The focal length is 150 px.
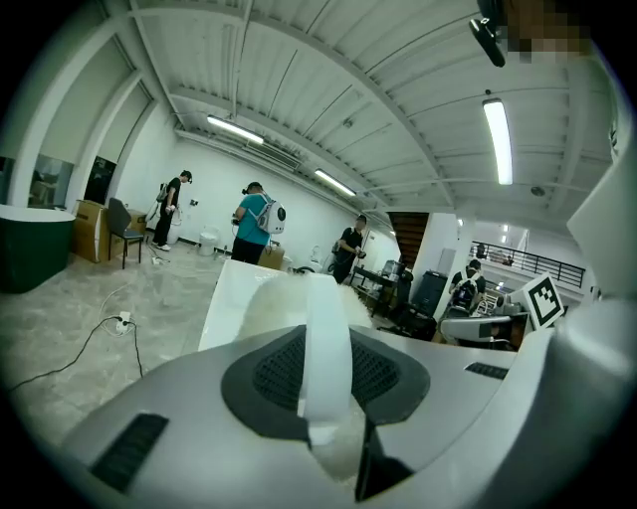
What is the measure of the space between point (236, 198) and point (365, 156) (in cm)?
301.4

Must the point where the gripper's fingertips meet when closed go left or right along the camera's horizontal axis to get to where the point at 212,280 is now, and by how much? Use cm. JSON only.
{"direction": "left", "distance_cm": 157.1}

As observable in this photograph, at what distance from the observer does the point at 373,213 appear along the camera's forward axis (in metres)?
4.666

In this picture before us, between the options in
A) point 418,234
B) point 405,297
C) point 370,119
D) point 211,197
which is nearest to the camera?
point 370,119

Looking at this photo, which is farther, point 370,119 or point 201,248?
point 201,248

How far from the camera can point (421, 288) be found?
2.882m

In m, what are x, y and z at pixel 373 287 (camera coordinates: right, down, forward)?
(1.357, 0.852, 3.570)

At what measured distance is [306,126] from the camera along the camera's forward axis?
6.758 feet

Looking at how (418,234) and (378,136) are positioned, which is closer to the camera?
(378,136)

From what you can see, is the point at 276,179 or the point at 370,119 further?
the point at 276,179

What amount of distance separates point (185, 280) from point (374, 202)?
4634 millimetres

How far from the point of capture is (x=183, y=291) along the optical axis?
1351 mm

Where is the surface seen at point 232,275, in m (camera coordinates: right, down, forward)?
(-0.905, 0.234, 1.441)

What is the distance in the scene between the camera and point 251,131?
2.031 metres

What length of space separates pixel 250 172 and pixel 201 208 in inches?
57.55

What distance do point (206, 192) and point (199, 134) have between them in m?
1.329

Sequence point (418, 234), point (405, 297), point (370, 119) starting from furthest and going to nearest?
point (418, 234) → point (405, 297) → point (370, 119)

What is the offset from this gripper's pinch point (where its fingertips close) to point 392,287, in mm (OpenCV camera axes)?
(1563, 680, 2880)

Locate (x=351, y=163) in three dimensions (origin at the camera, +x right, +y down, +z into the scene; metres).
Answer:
(0.661, -1.824, 2.741)

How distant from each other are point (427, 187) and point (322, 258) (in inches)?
133.62

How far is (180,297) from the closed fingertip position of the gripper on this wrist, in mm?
1911

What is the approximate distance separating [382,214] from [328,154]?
2853 mm

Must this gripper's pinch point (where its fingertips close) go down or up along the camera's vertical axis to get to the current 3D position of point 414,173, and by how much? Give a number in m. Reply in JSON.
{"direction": "up", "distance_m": 1.502}

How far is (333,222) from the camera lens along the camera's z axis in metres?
4.686

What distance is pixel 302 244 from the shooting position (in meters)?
4.319

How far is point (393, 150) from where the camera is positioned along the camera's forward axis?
6.425 feet

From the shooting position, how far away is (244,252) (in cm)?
178.7
